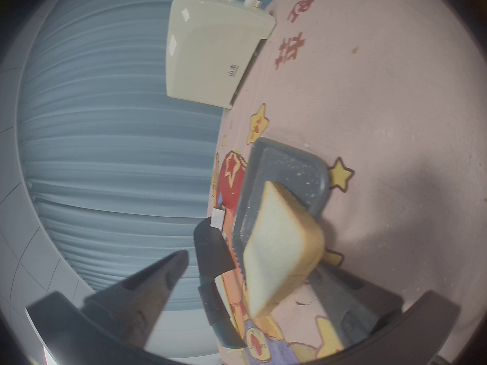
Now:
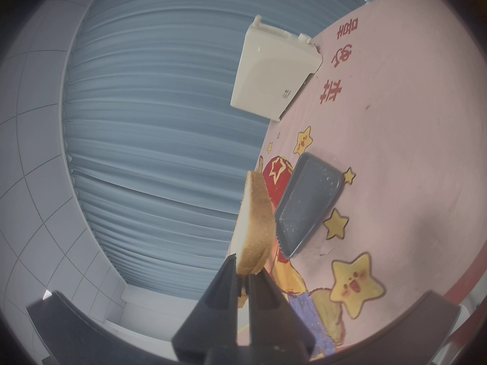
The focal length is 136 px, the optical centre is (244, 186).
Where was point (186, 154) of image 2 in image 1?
[142, 161]
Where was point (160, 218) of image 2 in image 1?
[129, 235]
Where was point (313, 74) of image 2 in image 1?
[265, 40]
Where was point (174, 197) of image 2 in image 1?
[138, 210]
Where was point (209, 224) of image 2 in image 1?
[181, 232]
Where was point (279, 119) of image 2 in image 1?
[230, 105]
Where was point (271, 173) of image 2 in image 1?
[226, 173]
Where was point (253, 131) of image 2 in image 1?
[211, 126]
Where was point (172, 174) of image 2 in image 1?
[132, 185]
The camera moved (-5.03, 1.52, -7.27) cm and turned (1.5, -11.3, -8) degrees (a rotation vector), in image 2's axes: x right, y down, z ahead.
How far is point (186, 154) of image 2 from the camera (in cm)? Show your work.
In image 1: (142, 161)
Lens distortion: too large to triangulate
Estimated depth ≈ 99.2 cm
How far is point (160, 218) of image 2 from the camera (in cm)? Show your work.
In image 1: (129, 235)
Lens distortion: too large to triangulate
Estimated depth ≈ 127.1 cm
